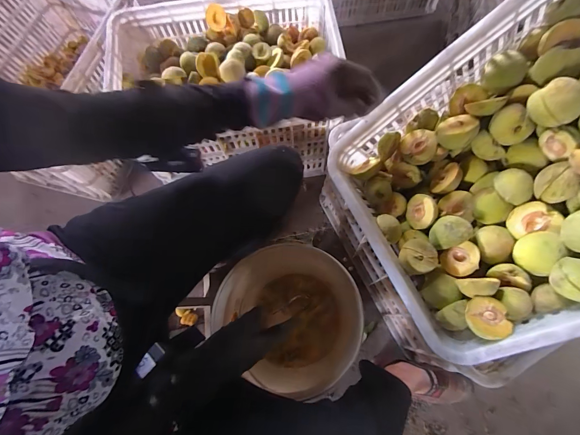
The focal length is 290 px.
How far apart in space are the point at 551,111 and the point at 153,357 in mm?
576

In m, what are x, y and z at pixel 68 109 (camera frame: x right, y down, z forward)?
(-0.206, -0.100, 0.278)

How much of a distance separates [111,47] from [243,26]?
319 mm

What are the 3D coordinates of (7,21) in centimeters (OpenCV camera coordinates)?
(-78.7, -54.5, 85.1)

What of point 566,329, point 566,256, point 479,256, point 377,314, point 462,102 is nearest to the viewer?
point 566,329

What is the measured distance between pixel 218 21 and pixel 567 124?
73.7 cm

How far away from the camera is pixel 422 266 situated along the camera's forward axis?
1.311 feet

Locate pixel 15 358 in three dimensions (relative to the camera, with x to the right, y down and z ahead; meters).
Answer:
(-0.234, 0.121, 0.250)

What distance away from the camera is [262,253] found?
0.544m

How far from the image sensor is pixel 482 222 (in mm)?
416

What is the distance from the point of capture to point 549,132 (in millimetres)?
360

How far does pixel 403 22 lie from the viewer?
1.142m

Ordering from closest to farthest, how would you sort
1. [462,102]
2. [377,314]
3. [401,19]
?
[462,102]
[377,314]
[401,19]

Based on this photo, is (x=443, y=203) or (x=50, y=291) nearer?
(x=50, y=291)

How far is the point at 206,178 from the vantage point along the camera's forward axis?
0.449m

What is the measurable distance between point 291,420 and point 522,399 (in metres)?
0.723

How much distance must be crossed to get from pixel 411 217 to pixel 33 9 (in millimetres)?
1195

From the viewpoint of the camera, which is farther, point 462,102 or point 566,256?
point 462,102

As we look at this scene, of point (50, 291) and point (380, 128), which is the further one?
point (380, 128)

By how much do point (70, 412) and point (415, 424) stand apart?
715 mm

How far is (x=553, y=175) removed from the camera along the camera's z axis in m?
0.351

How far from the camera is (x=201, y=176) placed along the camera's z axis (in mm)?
446

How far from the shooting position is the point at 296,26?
78.8 centimetres
